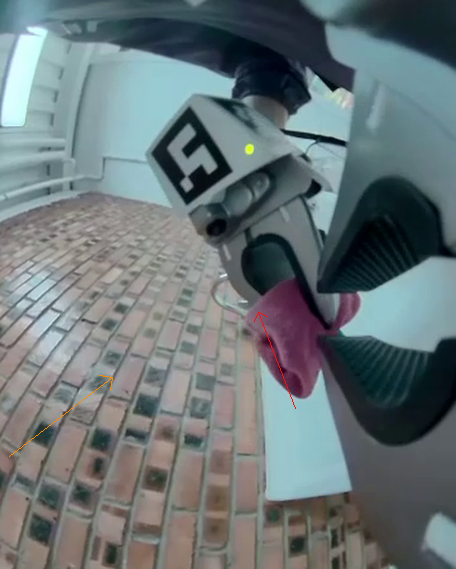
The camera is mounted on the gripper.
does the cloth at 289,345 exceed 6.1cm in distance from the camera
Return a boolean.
true
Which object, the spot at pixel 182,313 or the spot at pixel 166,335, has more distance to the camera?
the spot at pixel 182,313
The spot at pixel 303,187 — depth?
about 12.4cm
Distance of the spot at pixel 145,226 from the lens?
about 120.0cm
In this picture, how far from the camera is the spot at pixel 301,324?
about 12.7cm
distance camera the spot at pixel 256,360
about 56.1cm
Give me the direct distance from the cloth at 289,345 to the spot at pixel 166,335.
about 48.5cm
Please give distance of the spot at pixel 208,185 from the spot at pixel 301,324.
about 11.6cm
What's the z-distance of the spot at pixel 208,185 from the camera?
about 12.8cm
